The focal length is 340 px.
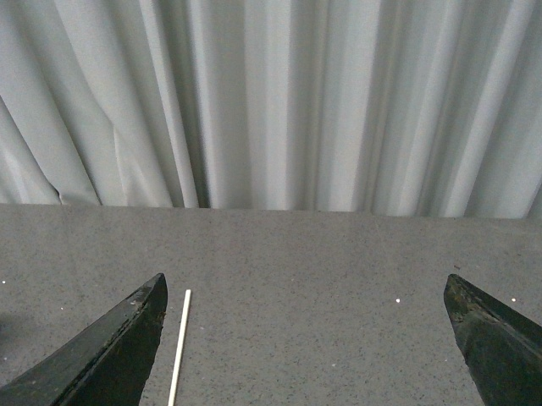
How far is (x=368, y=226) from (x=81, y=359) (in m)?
0.624

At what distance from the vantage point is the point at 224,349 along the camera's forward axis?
1.349ft

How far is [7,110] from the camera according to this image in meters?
0.598

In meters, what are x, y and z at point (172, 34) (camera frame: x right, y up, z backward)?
(-0.164, 0.287, -0.555)

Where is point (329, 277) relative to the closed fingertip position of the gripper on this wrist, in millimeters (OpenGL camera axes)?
(82, -87, -420)

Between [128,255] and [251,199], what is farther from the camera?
[251,199]

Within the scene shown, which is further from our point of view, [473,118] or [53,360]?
[473,118]

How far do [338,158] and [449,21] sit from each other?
10.91 inches

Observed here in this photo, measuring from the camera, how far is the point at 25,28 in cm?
54.3

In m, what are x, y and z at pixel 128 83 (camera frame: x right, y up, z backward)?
(-0.243, 0.211, -0.570)

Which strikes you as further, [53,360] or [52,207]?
[52,207]

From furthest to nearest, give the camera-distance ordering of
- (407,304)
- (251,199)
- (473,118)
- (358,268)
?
1. (251,199)
2. (473,118)
3. (358,268)
4. (407,304)

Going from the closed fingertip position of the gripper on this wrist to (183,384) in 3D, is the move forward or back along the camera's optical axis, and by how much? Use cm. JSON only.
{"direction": "forward", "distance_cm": 27.2}

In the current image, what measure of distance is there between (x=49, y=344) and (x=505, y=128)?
79.5 centimetres

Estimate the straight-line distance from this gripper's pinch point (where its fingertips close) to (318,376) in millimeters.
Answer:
331

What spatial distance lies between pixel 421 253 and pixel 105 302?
1.656 ft

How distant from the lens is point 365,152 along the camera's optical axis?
64.2cm

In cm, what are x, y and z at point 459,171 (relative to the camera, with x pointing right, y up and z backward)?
(35.5, 6.8, -63.3)

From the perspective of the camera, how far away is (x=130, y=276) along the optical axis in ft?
1.717

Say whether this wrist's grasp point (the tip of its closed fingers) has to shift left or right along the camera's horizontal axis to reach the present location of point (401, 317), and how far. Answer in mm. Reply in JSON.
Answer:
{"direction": "right", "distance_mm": 168}

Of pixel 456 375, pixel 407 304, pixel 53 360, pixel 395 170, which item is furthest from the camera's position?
pixel 395 170

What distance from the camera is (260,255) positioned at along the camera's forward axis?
57.0 centimetres

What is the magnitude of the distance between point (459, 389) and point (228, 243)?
1.282 feet

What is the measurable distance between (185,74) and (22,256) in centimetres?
42.1

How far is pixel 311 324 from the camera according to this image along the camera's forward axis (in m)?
0.443

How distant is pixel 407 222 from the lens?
65.6 cm

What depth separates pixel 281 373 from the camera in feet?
1.258
